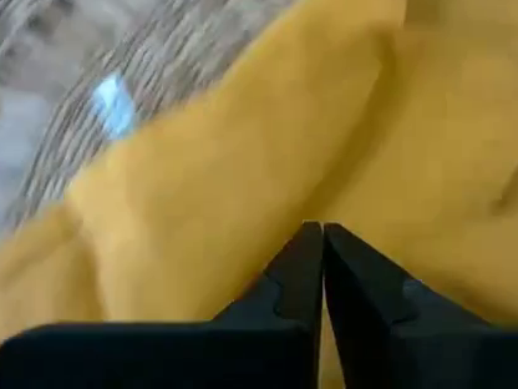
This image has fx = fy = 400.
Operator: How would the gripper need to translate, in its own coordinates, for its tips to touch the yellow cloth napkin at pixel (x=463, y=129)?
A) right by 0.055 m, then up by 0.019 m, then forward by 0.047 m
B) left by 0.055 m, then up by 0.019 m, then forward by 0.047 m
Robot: A
